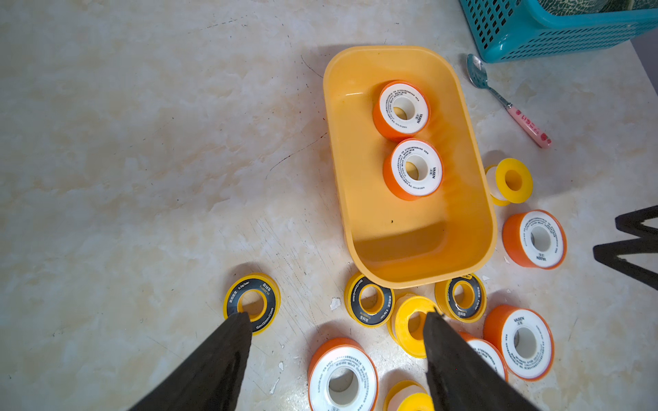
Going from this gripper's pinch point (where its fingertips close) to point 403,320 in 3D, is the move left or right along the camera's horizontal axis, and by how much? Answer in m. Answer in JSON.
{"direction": "right", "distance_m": 0.077}

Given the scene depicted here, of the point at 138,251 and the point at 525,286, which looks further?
the point at 525,286

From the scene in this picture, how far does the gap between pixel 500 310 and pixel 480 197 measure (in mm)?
137

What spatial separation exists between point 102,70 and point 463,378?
0.410 m

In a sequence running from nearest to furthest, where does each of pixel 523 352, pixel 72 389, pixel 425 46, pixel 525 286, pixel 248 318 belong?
pixel 248 318 < pixel 72 389 < pixel 523 352 < pixel 525 286 < pixel 425 46

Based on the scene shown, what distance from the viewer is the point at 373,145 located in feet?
0.990

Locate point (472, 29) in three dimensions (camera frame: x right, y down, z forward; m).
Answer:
(0.224, -0.251, 0.363)

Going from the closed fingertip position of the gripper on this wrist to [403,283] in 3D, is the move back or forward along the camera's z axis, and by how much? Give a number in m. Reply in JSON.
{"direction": "forward", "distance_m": 0.114}

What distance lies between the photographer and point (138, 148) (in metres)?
0.257

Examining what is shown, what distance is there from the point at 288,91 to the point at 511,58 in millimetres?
348

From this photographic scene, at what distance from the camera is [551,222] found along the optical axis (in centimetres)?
29.7

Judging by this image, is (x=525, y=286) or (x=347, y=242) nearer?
(x=347, y=242)

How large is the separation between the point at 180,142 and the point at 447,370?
30.6 centimetres

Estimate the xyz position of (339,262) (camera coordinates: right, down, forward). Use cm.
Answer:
(1.0, 6.9, 26.8)

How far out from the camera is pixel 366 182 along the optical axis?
0.290 metres

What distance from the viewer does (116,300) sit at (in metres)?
0.227

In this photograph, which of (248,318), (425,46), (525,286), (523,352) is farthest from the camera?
(425,46)

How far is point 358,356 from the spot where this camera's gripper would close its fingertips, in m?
0.166

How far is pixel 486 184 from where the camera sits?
0.249 metres

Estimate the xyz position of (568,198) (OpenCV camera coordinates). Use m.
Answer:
(0.346, -0.001, 0.334)

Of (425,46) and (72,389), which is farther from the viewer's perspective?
(425,46)

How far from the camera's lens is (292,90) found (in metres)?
0.300

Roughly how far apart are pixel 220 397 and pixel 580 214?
475 millimetres

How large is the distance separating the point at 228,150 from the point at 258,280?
0.473 feet

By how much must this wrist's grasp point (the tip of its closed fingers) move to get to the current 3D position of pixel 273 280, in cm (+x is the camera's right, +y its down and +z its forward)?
(-6.2, 3.2, 15.4)

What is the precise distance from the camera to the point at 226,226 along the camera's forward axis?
0.839ft

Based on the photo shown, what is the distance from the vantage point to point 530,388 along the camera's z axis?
0.901 ft
